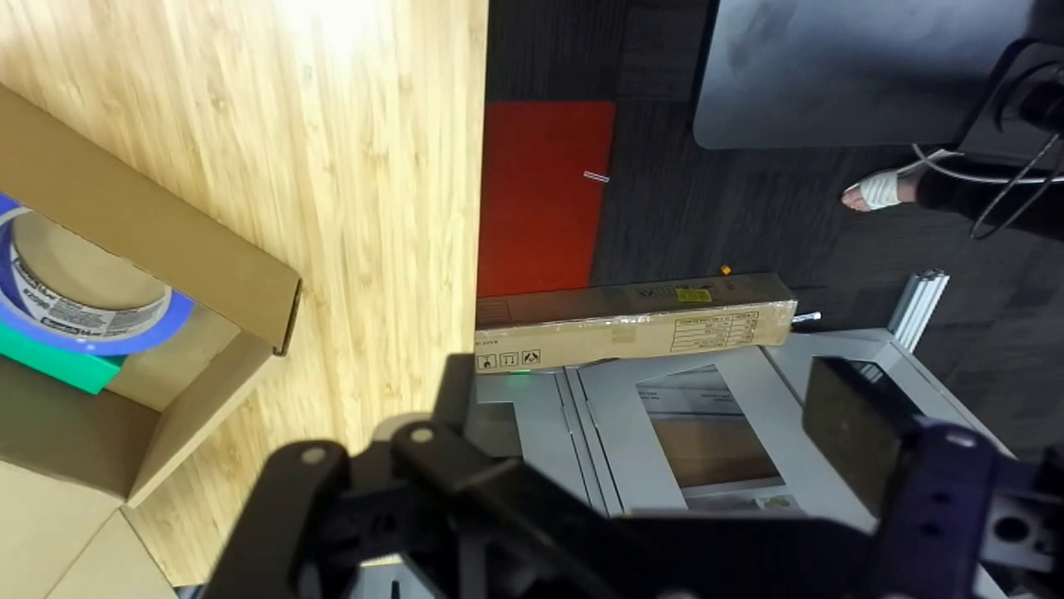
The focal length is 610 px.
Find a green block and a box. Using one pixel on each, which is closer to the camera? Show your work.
Green block: at (83, 371), depth ≈ 34.9 cm
Box: at (718, 313), depth ≈ 142.3 cm
Depths: 34.9 < 142.3
Answer: green block
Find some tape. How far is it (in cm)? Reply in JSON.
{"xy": [83, 329], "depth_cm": 32.4}
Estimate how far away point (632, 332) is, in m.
1.428
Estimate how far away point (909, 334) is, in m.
1.701
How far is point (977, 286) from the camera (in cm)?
167.1
